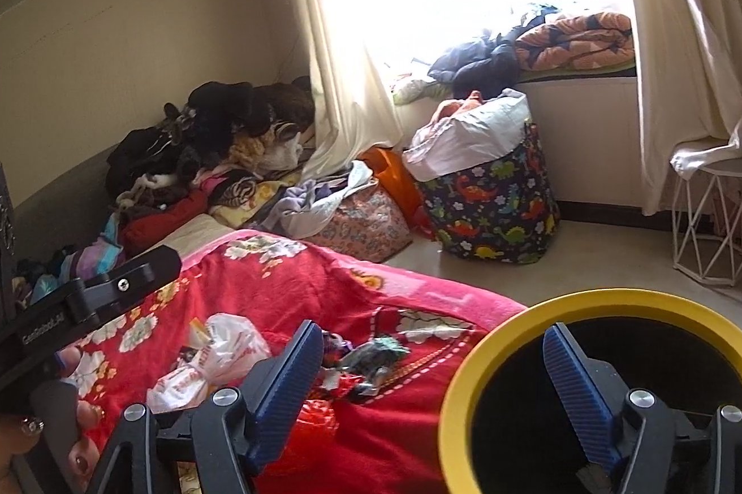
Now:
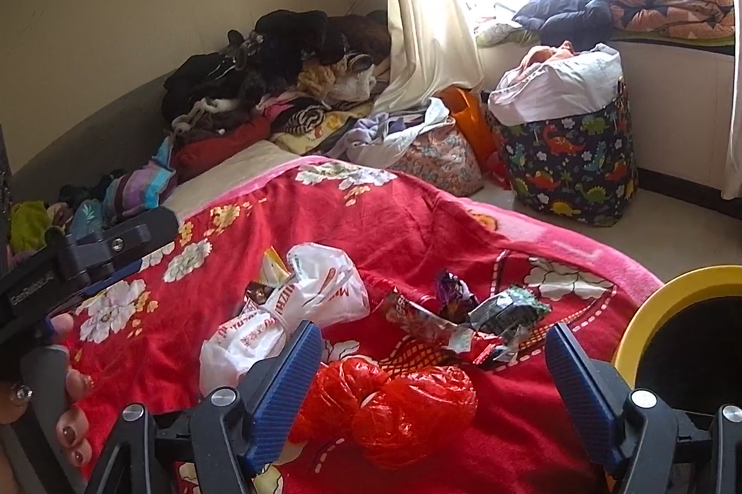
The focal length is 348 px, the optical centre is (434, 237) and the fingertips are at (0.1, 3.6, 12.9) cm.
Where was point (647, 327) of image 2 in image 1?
[484, 361]
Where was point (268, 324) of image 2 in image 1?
[193, 376]
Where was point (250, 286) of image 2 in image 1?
[182, 349]
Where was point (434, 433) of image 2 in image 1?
[304, 447]
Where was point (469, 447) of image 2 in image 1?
[340, 462]
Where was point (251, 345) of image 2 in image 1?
[181, 391]
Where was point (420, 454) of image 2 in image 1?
[299, 465]
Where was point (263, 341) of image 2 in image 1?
[190, 388]
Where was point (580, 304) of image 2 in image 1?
[440, 344]
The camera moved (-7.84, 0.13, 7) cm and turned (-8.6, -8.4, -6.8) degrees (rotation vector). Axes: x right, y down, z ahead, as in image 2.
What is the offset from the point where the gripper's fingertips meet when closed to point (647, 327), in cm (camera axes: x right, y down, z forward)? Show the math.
Match in image 1: (484, 361)
Lens distortion: too large to triangulate
Depth ≈ 20.9 cm
Right of the camera ≈ 15.2 cm
Down from the camera ≈ 6.4 cm
Offset = (right, down, depth) − fingertips = (15.2, 6.4, 20.9) − (0.1, 3.6, 12.9) = (15.1, 2.8, 8.0) cm
Would closing now pinch that exact spot? no
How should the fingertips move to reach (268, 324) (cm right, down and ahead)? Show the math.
Match in image 1: (193, 376)
Lens distortion: too large to triangulate
Depth ≈ 22.4 cm
Right of the camera ≈ -11.9 cm
Down from the camera ≈ 6.2 cm
Offset = (right, down, depth) − fingertips = (-11.9, 6.2, 22.4) − (0.1, 3.6, 12.9) = (-12.0, 2.6, 9.5) cm
Would closing now pinch that exact spot? no
